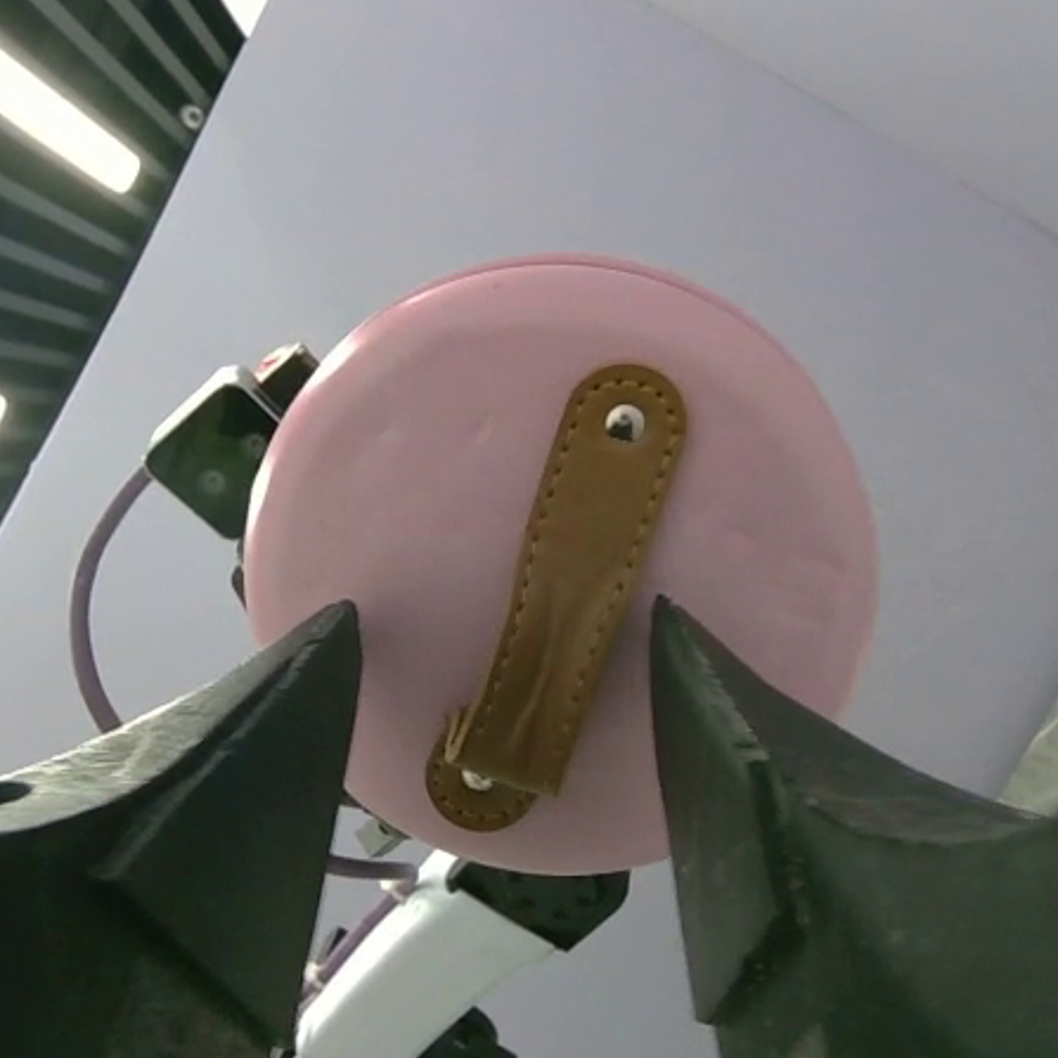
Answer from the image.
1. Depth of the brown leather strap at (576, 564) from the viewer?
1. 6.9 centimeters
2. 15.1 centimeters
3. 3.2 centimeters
2. 15.1 centimeters
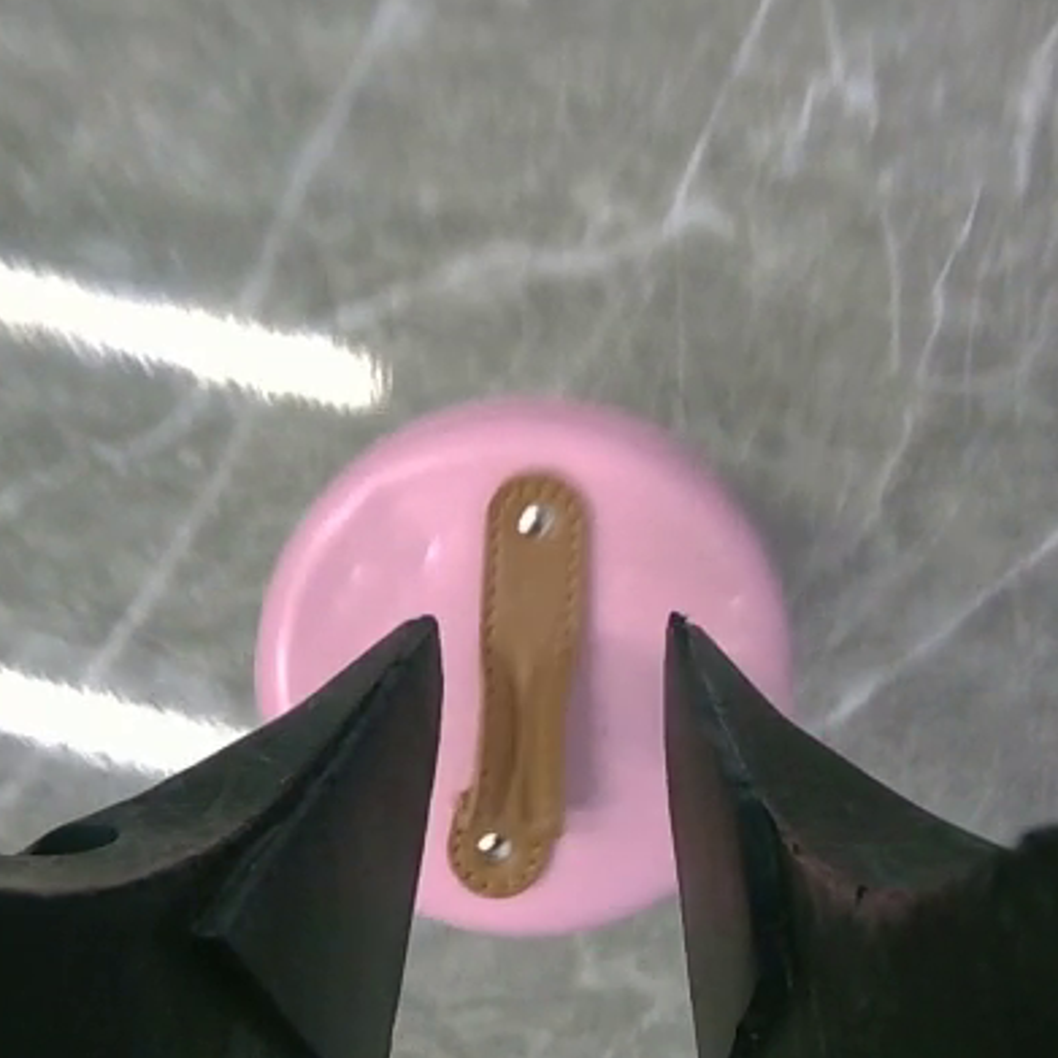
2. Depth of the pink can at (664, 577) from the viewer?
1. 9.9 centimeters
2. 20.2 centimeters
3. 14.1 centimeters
2. 20.2 centimeters
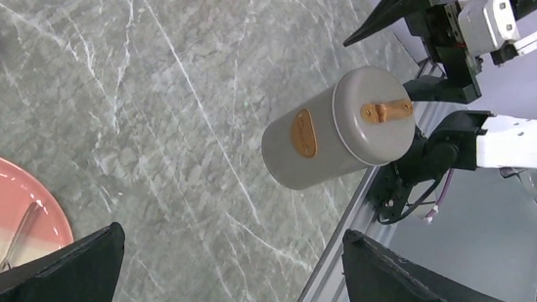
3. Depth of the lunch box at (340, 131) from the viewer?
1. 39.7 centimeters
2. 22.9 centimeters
1. 39.7 centimeters
